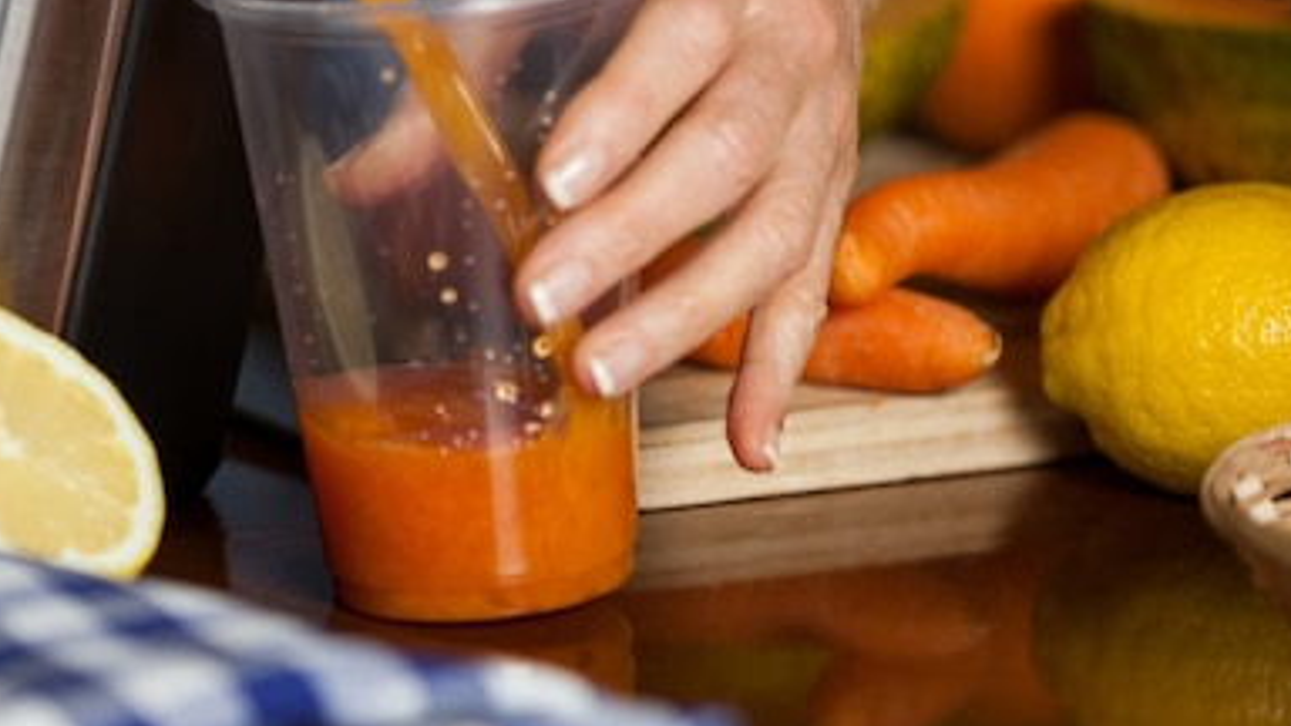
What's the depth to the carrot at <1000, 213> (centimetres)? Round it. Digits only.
91
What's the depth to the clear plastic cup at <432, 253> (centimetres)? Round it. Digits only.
74
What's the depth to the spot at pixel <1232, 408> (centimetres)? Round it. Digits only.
80
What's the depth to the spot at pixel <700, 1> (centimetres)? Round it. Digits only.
75
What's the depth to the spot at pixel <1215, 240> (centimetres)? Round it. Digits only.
81
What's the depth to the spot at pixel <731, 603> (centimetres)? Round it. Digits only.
77
